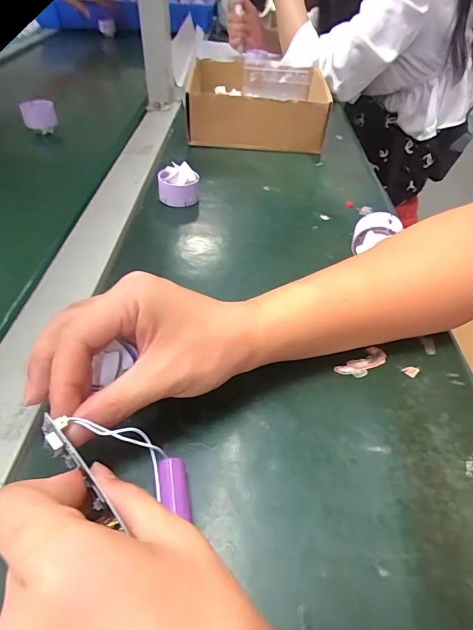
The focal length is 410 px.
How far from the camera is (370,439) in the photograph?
258mm

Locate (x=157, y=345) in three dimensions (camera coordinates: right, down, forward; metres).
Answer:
(-0.044, 0.017, 0.226)

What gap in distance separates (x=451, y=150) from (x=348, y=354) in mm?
944

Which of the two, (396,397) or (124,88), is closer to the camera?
(396,397)

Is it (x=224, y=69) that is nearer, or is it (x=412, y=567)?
(x=412, y=567)

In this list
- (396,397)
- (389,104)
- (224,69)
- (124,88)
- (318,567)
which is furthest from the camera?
(124,88)

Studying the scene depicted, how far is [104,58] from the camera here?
3.404 ft

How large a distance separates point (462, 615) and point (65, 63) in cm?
127.1

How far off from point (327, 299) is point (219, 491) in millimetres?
139

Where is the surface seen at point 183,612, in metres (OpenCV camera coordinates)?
(-0.017, 0.096, 0.132)

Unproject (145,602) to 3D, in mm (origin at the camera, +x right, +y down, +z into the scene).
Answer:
(-28, 90, 127)

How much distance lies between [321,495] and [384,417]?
73 millimetres

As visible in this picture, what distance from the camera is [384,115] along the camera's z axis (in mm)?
951

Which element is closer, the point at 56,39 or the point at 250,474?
the point at 250,474

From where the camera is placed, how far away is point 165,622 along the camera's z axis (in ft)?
0.417

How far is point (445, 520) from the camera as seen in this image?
0.734ft

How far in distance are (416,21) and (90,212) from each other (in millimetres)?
700

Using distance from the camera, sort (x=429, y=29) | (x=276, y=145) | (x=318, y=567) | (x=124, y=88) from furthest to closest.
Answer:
(x=124, y=88), (x=429, y=29), (x=276, y=145), (x=318, y=567)

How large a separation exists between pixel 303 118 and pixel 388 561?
0.528m

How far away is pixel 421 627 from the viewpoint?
18.9 cm

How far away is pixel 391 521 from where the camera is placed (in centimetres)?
22.0

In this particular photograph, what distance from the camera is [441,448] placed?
0.258 metres

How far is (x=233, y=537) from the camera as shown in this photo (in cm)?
21.1
